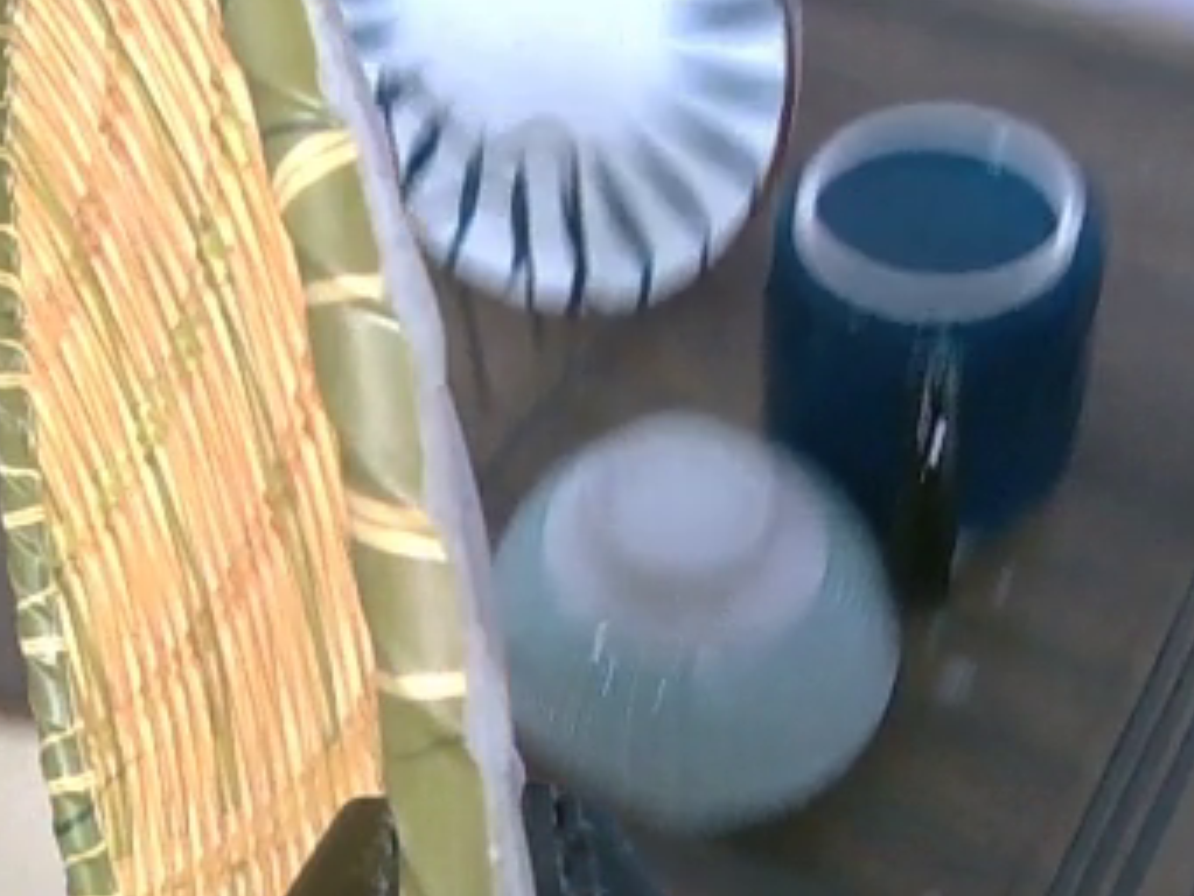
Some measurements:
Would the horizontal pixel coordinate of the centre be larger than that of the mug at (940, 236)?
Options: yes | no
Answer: no
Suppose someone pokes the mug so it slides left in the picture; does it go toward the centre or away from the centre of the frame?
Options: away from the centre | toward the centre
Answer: toward the centre
